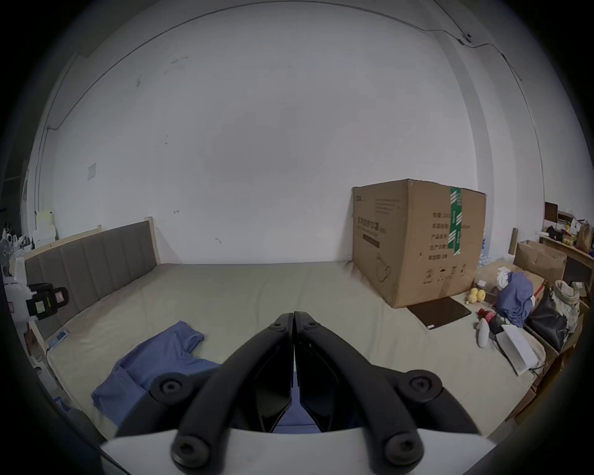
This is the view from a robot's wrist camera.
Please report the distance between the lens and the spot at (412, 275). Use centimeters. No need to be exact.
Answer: It's roughly 56cm from the lens.
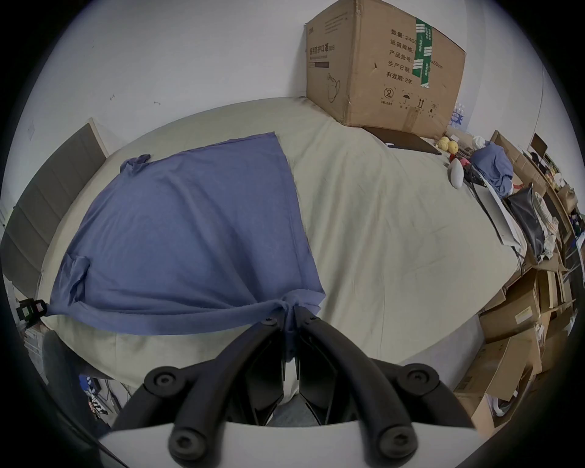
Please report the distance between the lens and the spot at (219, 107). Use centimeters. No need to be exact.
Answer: It's roughly 77cm from the lens.
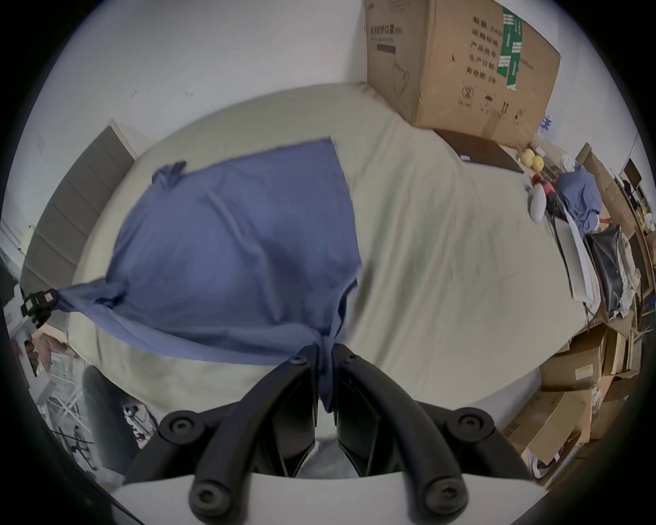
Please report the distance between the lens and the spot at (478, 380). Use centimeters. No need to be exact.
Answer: It's roughly 17cm from the lens.
